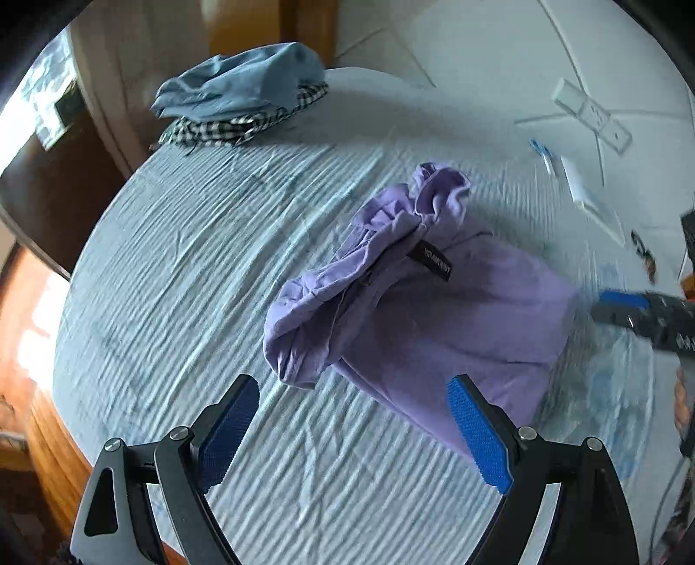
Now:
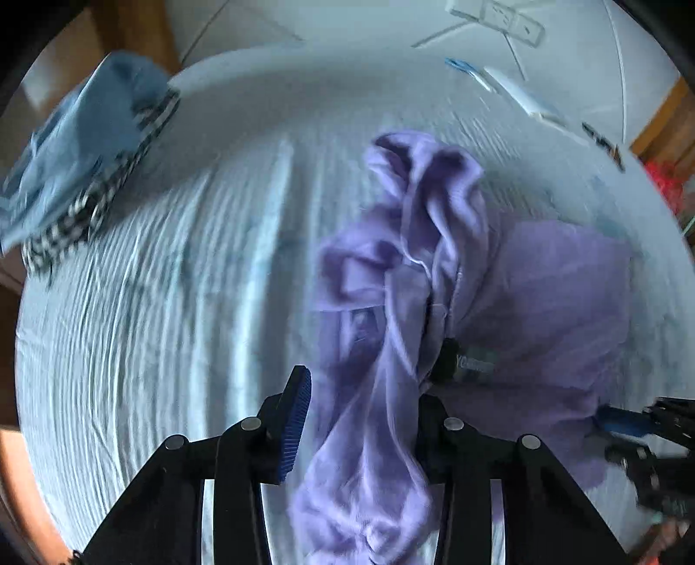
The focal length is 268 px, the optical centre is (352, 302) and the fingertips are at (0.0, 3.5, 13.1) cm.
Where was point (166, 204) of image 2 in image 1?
[296, 150]
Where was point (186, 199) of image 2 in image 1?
[310, 153]
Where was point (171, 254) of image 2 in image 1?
[288, 175]
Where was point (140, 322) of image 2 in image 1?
[252, 196]
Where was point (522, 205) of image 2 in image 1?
[515, 244]
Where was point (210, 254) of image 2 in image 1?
[311, 184]
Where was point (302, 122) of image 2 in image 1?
[398, 142]
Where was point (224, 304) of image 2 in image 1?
[305, 207]
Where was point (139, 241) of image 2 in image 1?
[271, 160]
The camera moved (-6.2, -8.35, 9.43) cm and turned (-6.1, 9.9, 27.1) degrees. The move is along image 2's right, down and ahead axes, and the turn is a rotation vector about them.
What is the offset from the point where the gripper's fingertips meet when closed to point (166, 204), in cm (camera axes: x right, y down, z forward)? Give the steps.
Match in image 1: (296, 150)
Lens distortion: too large to triangulate
Depth by eye ≈ 16.6 cm
Right of the camera ≈ -14.9 cm
Down from the camera ≈ -7.9 cm
From the fingertips = (right, down, depth) − fingertips = (-14.9, -7.9, 16.6) − (0.0, 3.5, 13.1) = (-14.9, -11.4, 3.5) cm
Between the fingers? no
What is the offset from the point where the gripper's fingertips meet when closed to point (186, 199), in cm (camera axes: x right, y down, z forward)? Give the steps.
Match in image 1: (310, 153)
Lens distortion: too large to triangulate
Depth by eye ≈ 16.8 cm
Right of the camera ≈ -12.9 cm
Down from the camera ≈ -8.0 cm
From the fingertips = (right, down, depth) − fingertips = (-12.9, -8.0, 16.8) − (0.0, 3.5, 13.1) = (-12.9, -11.5, 3.7) cm
Between the fingers? no
